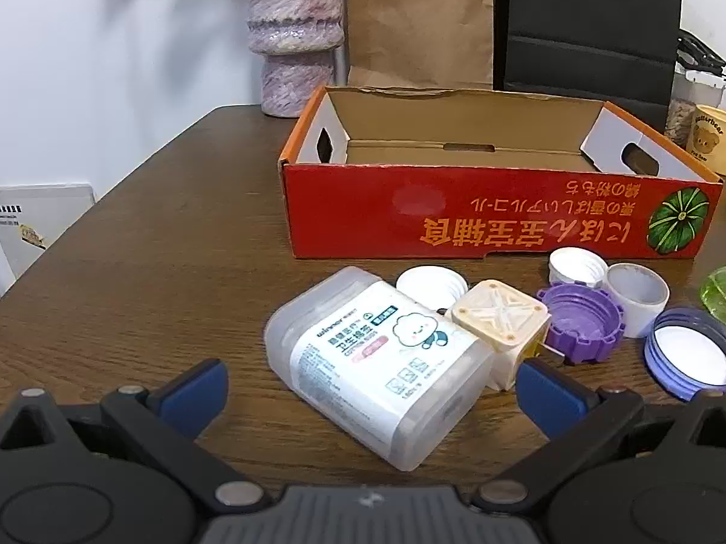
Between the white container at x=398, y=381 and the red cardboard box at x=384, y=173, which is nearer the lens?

the white container

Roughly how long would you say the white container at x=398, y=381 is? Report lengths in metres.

0.091 meters

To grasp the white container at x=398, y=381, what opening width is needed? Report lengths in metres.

0.064 meters

